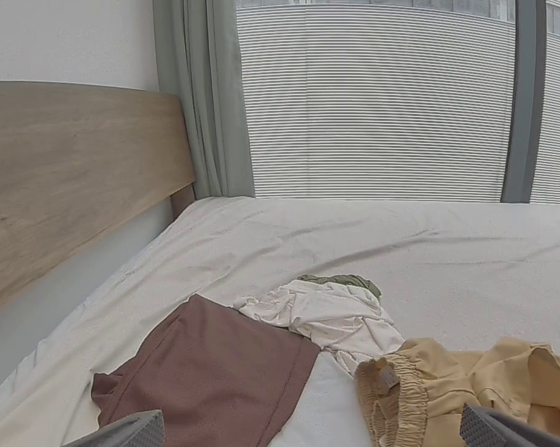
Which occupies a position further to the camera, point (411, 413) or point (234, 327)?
point (234, 327)

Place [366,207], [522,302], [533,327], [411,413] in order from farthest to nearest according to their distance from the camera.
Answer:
[366,207], [522,302], [533,327], [411,413]

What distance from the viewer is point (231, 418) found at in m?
0.321

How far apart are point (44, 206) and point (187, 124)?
875 mm

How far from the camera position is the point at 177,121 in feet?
4.263

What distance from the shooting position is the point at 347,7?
129.3 cm

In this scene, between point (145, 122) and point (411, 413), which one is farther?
point (145, 122)

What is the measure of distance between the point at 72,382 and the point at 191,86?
121.1cm

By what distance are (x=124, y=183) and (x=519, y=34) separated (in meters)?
1.840

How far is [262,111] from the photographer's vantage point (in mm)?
1458

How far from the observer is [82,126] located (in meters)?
0.725

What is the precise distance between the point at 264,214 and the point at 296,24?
2.956ft

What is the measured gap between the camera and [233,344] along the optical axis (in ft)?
1.445

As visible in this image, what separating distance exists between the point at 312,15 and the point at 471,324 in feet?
4.645

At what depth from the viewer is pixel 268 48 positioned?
1379mm

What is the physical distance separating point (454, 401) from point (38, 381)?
57.7 cm

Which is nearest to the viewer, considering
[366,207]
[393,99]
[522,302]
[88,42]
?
[522,302]

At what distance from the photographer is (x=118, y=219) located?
854 mm

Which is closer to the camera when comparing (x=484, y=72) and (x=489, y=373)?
(x=489, y=373)

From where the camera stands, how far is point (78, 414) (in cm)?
35.0

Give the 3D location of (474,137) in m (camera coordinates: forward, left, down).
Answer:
(1.403, -0.959, -0.452)

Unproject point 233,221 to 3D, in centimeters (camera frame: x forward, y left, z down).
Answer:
(111.1, 16.4, -1.0)

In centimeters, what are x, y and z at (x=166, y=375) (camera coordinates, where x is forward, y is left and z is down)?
(36.8, 14.8, 19.1)
